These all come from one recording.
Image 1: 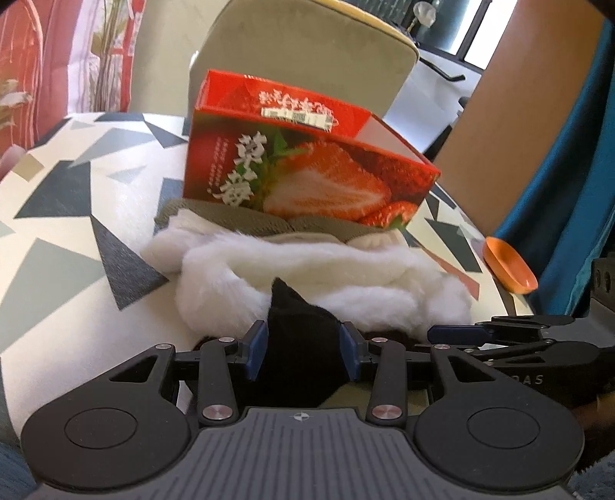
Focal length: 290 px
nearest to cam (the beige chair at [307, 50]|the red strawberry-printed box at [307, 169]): The red strawberry-printed box
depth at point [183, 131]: 46.2 centimeters
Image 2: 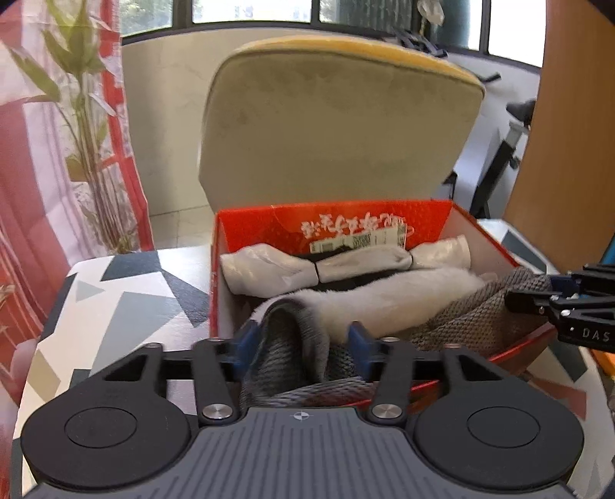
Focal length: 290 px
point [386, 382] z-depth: 7.3 centimeters
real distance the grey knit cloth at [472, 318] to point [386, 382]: 16.3 centimeters
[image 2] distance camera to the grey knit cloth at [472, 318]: 19.3 centimeters
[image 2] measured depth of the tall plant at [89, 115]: 40.7 centimeters
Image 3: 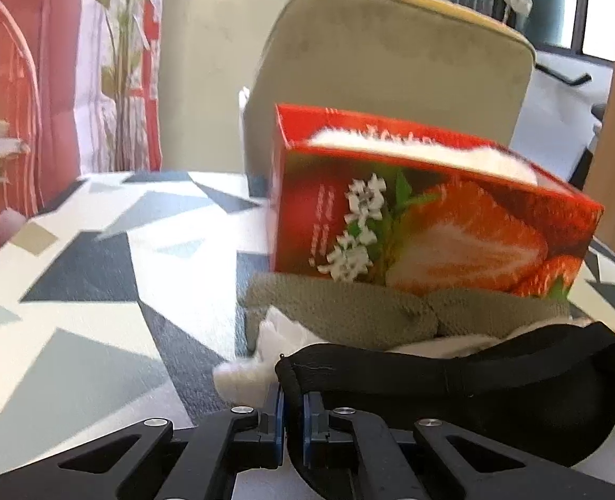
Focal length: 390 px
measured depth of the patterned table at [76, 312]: 27.2 centimeters
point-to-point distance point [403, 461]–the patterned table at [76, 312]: 28.4 centimeters
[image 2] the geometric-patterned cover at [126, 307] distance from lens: 34.4 centimeters
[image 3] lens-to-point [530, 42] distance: 161.0 centimeters
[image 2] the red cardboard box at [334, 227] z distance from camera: 33.4 centimeters
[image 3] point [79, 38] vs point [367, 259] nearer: Point [367, 259]
